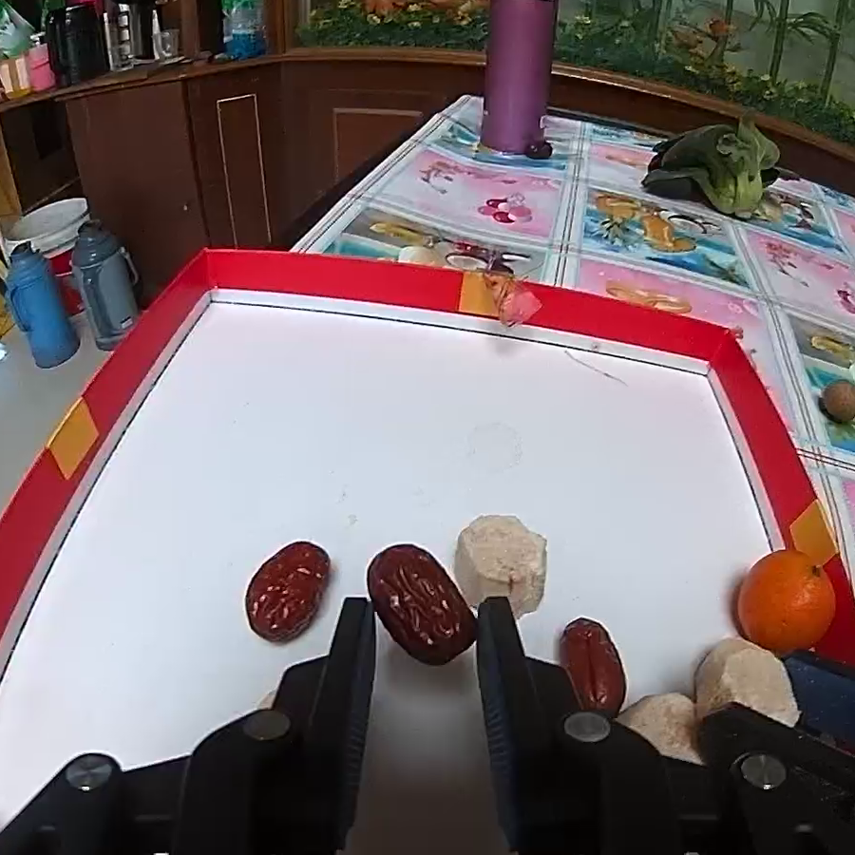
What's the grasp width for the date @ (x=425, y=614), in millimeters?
Roughly 17 mm.
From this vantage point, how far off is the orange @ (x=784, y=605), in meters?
Roughly 0.147 m.
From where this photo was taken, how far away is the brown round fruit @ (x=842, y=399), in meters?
Roughly 0.246 m.
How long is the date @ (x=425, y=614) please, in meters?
Roughly 0.027 m.
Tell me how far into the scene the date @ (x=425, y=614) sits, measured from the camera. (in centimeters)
Roughly 11.5 cm.
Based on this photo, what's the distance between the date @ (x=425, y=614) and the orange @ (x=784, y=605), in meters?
Roughly 0.113 m.
